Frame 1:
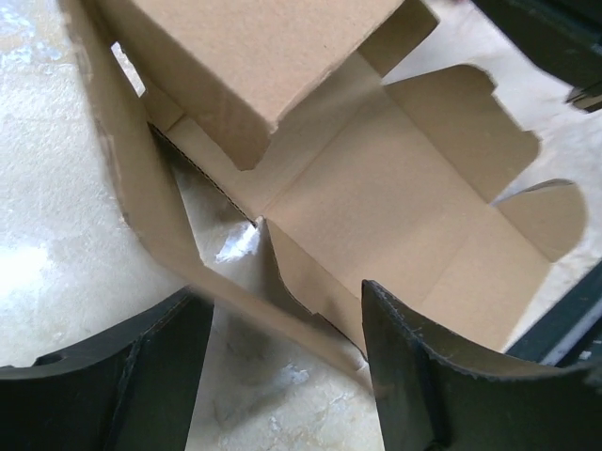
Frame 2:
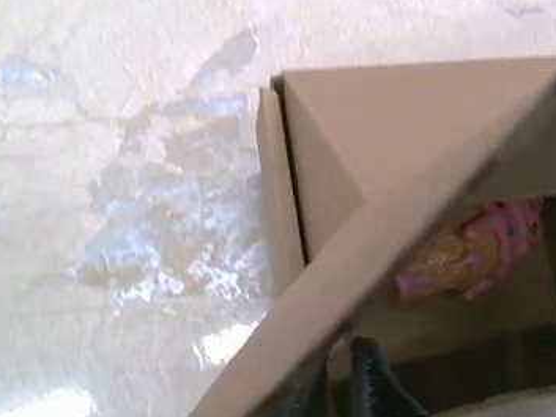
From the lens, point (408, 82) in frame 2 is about 16.8 cm away.
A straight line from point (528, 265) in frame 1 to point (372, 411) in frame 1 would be 13.8 cm long.
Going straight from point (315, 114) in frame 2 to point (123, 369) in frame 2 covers 11.7 cm.
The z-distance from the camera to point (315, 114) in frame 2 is 14.4 cm.
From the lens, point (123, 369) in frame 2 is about 21.1 cm away.
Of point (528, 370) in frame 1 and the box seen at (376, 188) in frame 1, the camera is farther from the box seen at (376, 188) in frame 1.
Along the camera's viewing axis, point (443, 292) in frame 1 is 21.3 cm out.
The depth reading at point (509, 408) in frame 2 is 20.9 cm.
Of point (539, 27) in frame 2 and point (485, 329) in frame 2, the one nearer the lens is point (485, 329) in frame 2.
